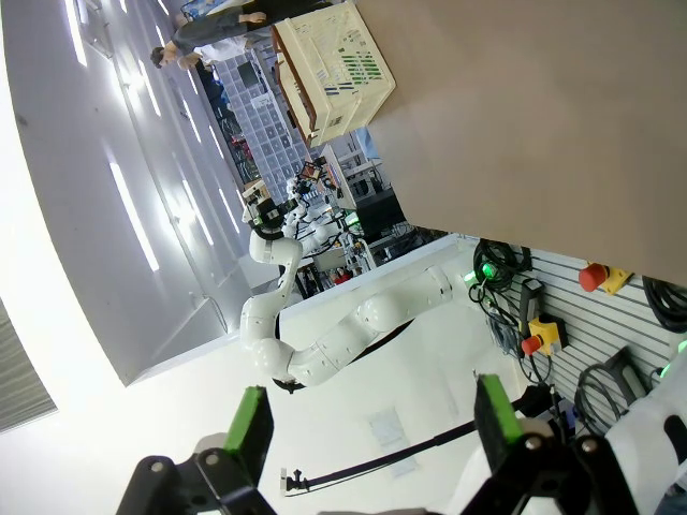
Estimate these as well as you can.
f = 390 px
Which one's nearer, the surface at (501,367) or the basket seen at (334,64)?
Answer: The basket seen at (334,64)
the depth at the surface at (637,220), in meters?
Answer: Roughly 0.332 m
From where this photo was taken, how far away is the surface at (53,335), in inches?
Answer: Roughly 75.2 in
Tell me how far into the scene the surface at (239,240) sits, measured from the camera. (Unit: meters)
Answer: Roughly 6.249 m
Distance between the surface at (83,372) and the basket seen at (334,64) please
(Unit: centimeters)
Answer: Roughly 227.3 cm
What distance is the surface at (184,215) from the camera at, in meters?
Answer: Roughly 4.354 m
